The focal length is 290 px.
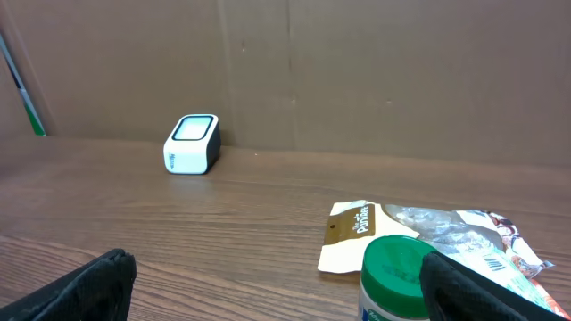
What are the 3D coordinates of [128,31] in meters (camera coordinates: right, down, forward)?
(-0.359, -0.295, 0.665)

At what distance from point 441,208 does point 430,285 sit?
15.10 inches

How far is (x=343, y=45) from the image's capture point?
21.22 inches

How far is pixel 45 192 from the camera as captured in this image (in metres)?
0.54

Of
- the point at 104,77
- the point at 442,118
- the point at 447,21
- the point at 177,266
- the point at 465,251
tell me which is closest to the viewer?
the point at 465,251

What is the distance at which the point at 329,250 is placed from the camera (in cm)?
34.0

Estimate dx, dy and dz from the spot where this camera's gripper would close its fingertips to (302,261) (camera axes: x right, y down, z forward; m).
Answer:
(0.024, 0.087, 0.249)

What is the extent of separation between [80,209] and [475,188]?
0.65 m

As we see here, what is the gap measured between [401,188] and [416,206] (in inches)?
2.05

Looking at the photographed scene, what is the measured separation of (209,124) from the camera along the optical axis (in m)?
0.60

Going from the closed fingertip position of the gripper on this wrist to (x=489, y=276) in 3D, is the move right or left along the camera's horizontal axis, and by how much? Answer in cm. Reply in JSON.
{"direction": "right", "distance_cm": 17.9}

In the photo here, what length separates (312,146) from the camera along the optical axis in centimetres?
64.2

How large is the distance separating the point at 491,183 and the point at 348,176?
23.2 cm

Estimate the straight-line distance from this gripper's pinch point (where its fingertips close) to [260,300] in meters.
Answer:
0.23

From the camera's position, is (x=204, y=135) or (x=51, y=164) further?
(x=51, y=164)

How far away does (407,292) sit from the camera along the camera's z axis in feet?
0.66

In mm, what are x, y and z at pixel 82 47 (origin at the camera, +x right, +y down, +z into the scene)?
(-508, -282, 726)

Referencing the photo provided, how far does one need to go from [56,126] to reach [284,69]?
758 millimetres

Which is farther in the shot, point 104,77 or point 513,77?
point 104,77

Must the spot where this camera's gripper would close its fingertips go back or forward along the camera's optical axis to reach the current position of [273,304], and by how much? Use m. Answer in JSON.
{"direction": "forward", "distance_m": 0.200}

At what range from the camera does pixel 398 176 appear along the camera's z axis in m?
0.52

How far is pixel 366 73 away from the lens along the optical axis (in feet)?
1.80

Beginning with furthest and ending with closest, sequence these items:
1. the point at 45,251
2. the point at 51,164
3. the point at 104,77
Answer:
the point at 104,77, the point at 51,164, the point at 45,251

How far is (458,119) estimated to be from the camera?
20.97 inches

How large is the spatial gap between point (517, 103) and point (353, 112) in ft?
0.91

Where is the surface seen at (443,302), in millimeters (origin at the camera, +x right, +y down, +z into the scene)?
(46, 41, 83)

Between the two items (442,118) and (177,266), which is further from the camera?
(442,118)
